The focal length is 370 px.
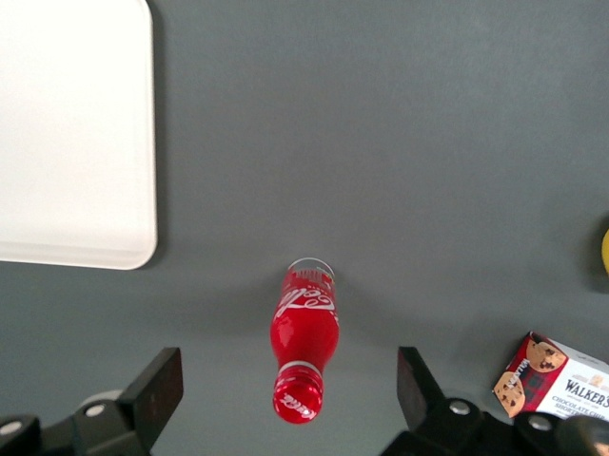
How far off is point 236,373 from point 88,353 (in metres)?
0.165

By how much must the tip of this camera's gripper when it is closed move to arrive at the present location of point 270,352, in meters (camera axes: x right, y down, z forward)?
(-0.032, 0.083, 0.245)

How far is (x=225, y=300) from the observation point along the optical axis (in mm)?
387

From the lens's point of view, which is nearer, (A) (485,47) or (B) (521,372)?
(A) (485,47)

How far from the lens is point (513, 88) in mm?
338

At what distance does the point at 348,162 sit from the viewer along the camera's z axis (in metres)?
0.355

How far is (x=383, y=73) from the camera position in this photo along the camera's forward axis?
1.104ft

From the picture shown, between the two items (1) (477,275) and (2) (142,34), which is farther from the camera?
(1) (477,275)

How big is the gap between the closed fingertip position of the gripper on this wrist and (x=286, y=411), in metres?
0.071

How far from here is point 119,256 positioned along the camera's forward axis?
0.374 metres

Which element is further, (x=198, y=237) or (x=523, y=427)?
(x=198, y=237)

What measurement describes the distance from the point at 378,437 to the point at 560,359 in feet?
0.698

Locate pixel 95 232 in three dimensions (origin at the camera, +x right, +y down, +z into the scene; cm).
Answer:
(-21.7, 0.4, 37.0)

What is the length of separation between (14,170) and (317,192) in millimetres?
299

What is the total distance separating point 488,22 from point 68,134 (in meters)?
0.404

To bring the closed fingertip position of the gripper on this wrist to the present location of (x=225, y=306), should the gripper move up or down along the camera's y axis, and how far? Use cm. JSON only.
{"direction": "down", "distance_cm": 2.9}

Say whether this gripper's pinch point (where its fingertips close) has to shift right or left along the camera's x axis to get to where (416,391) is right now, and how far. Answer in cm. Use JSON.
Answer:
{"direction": "right", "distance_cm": 4.1}

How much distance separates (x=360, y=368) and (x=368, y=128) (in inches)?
10.04

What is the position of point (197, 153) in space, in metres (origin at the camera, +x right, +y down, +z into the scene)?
(-0.108, -0.073, 0.354)

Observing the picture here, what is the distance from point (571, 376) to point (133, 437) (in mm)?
417

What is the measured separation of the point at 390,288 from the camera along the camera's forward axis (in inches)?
15.03

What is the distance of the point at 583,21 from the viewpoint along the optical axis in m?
0.325

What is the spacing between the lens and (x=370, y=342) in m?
0.396

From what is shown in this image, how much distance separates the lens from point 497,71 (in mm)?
335

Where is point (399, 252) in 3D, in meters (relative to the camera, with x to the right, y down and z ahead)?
(0.092, 0.024, 0.373)

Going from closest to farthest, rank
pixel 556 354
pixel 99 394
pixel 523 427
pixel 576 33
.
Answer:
pixel 523 427
pixel 576 33
pixel 556 354
pixel 99 394

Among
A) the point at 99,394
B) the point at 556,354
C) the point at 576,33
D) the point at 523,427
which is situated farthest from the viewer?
the point at 99,394
